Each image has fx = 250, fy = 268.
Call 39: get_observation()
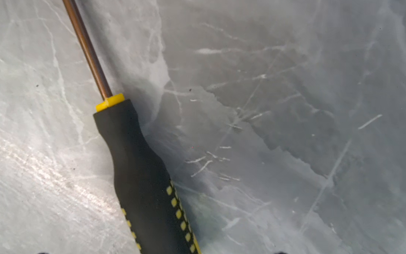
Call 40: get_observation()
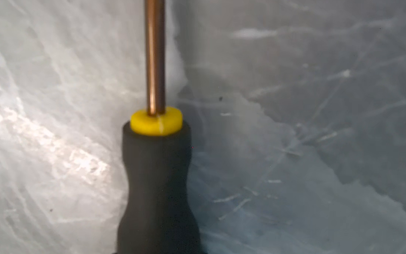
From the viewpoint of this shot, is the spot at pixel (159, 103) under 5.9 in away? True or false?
true
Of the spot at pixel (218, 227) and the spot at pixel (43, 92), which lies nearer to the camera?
the spot at pixel (43, 92)
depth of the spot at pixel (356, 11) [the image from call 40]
2.8 in
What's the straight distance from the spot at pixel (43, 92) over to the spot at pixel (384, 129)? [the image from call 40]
4.1 in
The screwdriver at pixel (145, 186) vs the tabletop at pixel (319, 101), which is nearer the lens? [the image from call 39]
the screwdriver
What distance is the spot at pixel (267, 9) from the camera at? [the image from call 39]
4.6 in
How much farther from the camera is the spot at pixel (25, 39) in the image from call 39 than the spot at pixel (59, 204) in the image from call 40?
0.8 in
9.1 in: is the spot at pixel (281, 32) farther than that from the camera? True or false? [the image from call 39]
false
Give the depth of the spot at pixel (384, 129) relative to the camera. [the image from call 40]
3.3 in
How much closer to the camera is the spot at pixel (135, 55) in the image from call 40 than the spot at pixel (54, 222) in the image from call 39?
2.3 in
